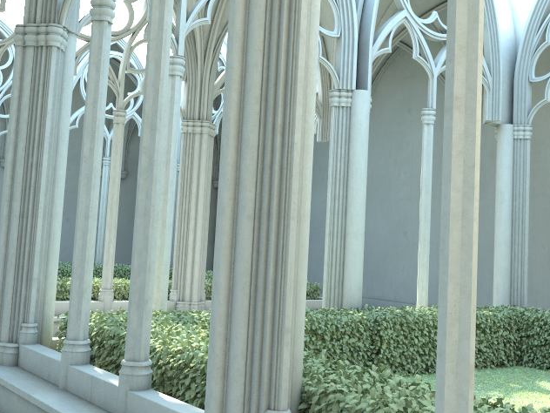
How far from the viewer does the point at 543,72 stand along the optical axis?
18.1 metres

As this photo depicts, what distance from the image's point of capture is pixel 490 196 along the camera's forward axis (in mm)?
19204

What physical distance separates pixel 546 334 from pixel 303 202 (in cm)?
793

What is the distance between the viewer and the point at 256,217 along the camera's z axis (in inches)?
187

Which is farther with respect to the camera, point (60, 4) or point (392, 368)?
point (392, 368)

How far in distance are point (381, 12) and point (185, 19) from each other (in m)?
7.84

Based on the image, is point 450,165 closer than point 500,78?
Yes

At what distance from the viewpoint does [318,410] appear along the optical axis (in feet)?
16.1

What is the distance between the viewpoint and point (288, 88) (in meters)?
4.74

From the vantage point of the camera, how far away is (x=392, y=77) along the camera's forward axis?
2244 centimetres

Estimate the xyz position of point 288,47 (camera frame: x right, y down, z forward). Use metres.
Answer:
(0.08, -0.99, 4.76)

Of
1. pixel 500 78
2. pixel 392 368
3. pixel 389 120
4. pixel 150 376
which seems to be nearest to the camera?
pixel 150 376

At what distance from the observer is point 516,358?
1187cm

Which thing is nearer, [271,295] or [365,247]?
[271,295]

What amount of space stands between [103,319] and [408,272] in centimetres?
1441

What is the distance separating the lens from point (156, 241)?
6.35 metres

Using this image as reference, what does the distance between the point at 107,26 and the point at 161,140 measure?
172 centimetres

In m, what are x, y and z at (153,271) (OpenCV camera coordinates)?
(-0.98, 0.52, 6.34)

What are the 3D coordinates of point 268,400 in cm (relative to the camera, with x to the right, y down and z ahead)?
(-4, 115, 467)

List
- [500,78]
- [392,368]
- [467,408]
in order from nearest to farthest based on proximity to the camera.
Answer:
[467,408]
[392,368]
[500,78]

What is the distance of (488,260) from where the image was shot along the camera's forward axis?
62.8 ft

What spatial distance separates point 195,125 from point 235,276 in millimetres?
10536

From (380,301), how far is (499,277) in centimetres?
895
